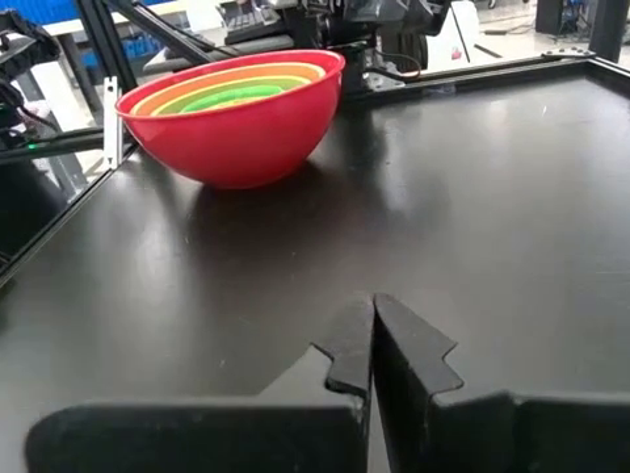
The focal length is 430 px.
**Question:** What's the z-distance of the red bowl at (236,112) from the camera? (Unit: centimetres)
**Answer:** Somewhere near 40.9 centimetres.

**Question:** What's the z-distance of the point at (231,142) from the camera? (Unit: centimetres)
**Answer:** Somewhere near 43.1 centimetres.

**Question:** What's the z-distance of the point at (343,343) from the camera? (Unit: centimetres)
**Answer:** Somewhere near 7.5 centimetres.

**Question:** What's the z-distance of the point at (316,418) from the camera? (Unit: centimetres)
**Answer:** Somewhere near 3.4 centimetres.

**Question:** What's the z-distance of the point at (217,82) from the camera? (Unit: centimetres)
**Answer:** Somewhere near 60.6 centimetres.

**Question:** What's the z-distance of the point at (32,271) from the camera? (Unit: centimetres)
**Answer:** Somewhere near 41.4 centimetres.

